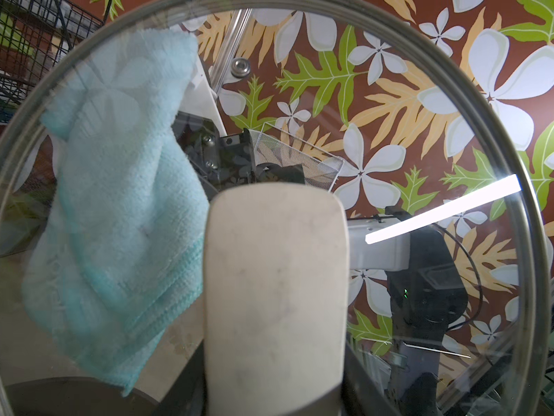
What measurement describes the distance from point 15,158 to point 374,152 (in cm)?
64.8

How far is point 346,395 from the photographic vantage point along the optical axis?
2.84 inches

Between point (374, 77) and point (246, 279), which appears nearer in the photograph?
point (246, 279)

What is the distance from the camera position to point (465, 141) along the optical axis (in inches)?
21.96

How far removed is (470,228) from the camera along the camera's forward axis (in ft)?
1.919

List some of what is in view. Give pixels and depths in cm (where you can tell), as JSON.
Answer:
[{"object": "cloth", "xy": [119, 215]}, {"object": "cream bar handle", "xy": [275, 287], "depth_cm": 6.1}]

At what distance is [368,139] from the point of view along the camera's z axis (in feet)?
2.032

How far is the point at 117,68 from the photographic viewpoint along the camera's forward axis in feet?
0.456

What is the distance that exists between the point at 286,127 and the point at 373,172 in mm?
272

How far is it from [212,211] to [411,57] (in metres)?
0.155

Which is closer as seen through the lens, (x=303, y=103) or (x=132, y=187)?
(x=132, y=187)

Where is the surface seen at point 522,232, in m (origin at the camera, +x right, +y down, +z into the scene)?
(0.142, 0.013, 0.135)

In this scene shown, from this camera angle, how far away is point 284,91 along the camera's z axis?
664 millimetres

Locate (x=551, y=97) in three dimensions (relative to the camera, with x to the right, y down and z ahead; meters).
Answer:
(0.598, -0.225, 0.502)

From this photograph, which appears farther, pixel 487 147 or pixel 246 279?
pixel 487 147

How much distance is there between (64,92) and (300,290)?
16.7 centimetres

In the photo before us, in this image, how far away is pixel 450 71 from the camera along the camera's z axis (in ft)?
0.442

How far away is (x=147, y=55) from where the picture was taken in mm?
141
